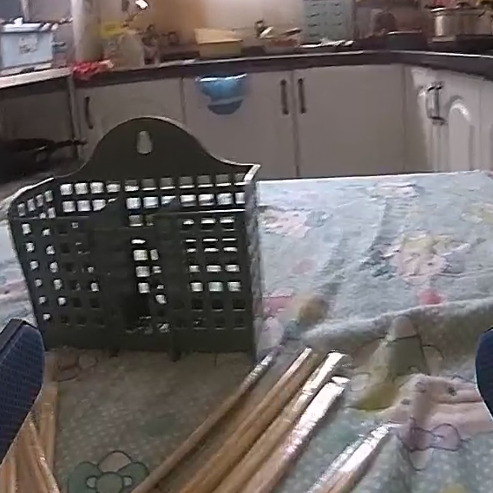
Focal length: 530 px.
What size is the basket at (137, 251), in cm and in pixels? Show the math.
Physical size ≈ 17.4 cm
Opposite edges: (131, 119), (137, 349)
Size in the image = √((137 − 131)² + (349 − 119)²) = 230 px
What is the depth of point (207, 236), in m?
0.339
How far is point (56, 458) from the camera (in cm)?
25.4
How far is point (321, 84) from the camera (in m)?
1.896
